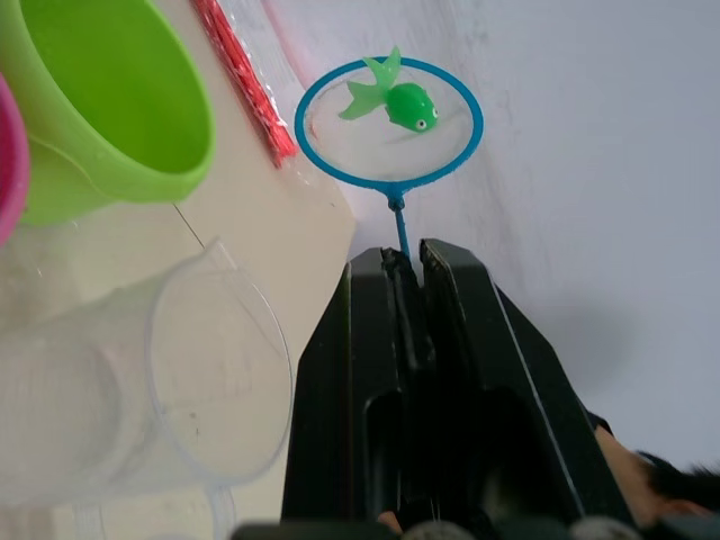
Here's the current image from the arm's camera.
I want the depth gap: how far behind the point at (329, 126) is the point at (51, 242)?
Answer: 8.1 centimetres
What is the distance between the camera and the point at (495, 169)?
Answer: 73.1 centimetres
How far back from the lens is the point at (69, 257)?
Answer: 25.1 centimetres
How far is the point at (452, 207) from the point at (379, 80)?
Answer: 62.7 centimetres
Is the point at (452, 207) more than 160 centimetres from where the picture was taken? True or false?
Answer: false
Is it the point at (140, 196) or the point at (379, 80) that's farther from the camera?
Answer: the point at (140, 196)
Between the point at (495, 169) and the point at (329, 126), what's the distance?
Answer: 62.5 centimetres
